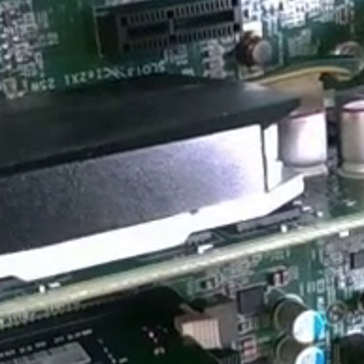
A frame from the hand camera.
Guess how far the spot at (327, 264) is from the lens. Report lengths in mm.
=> Approximately 185 mm.
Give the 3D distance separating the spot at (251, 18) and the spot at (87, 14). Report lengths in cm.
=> Estimated: 3.5 cm.
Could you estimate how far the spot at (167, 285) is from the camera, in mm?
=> Somewhere near 168 mm.
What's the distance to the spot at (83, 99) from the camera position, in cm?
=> That's 11.2 cm.
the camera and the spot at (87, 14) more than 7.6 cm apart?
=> Yes
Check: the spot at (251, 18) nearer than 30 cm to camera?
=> Yes
